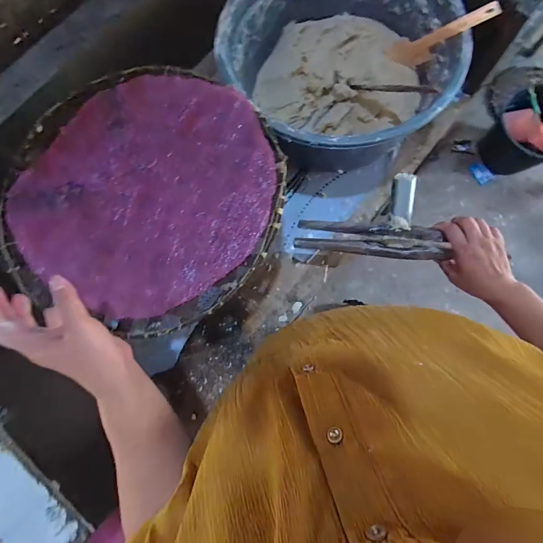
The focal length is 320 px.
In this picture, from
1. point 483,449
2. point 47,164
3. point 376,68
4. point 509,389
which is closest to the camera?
point 483,449

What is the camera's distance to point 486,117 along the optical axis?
4.450 feet

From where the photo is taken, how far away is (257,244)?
0.411 meters

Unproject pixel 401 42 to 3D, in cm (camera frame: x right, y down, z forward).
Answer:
(24.7, -43.6, 55.4)

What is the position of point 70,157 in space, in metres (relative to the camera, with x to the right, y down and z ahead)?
(-0.291, -0.169, 0.464)

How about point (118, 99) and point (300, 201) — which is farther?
point (300, 201)

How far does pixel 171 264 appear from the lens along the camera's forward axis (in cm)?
42.3

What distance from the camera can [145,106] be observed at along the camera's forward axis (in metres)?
0.461

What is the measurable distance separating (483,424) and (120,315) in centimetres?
39.1

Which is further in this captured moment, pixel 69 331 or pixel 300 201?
pixel 300 201

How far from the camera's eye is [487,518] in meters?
0.168

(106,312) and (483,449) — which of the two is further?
(106,312)

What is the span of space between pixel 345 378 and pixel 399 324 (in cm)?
8.4

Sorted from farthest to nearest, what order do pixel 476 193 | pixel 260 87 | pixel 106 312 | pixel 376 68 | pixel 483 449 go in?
pixel 476 193
pixel 260 87
pixel 376 68
pixel 106 312
pixel 483 449

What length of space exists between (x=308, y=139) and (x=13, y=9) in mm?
617

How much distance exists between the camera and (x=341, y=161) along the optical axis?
24.34 inches

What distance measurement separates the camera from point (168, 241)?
16.89 inches

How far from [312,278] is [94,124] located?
1.425ft

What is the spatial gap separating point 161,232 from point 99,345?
173mm

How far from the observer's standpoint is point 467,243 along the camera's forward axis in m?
0.432

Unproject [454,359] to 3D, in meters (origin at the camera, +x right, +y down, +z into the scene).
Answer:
(0.150, 0.071, 0.256)

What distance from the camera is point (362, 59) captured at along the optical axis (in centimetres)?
62.2

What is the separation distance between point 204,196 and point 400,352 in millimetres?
312
